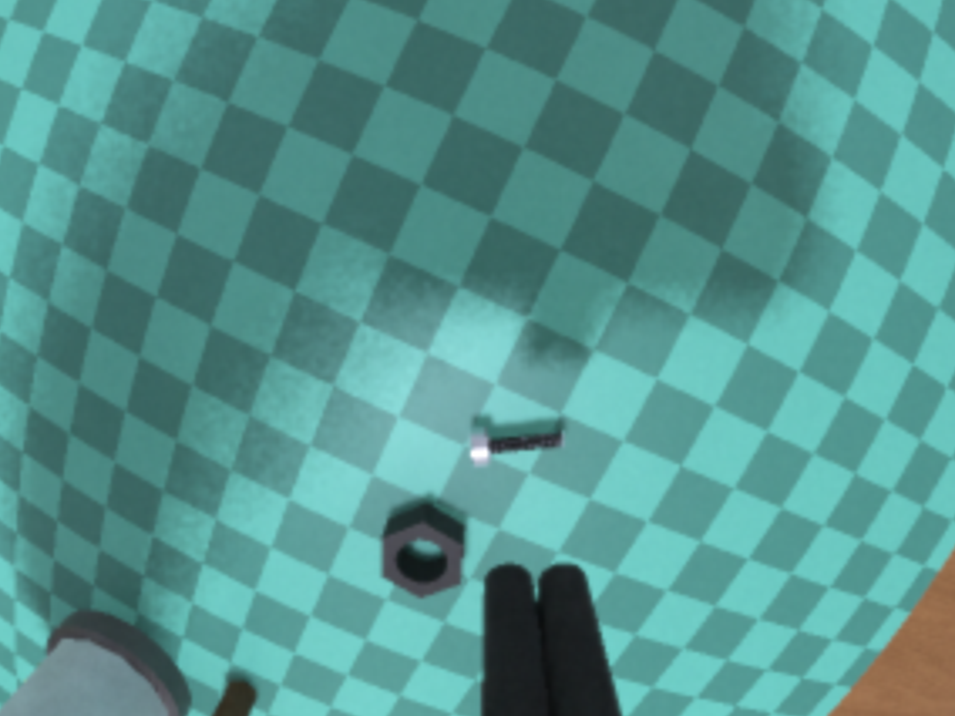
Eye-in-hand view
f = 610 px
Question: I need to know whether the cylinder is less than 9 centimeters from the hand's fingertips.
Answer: Nope

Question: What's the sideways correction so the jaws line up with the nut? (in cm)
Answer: left: 4.2

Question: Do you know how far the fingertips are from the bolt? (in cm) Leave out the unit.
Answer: 10.1

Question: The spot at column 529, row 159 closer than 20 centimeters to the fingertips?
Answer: Yep

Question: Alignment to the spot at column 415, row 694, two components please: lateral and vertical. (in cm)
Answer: left: 4.6, down: 14.3

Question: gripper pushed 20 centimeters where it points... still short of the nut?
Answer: Nope

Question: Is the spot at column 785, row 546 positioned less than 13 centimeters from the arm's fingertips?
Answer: Nope

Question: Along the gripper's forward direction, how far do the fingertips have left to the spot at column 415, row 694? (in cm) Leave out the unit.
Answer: 11.5

